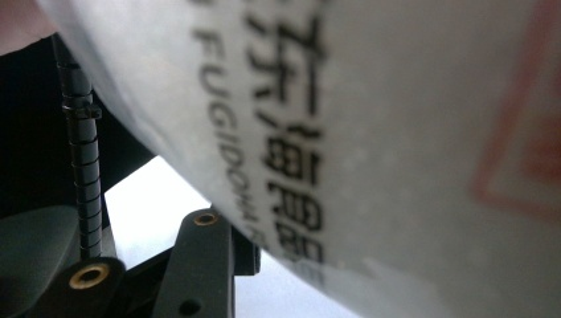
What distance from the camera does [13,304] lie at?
0.544ft

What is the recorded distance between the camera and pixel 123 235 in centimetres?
29.4

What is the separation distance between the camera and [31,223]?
0.692ft

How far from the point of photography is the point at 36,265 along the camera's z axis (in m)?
0.18

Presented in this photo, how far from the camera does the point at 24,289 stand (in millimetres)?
171

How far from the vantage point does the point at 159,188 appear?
32.2 cm

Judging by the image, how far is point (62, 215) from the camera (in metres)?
0.21

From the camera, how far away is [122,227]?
0.992 ft

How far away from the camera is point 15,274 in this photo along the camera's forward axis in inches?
7.01
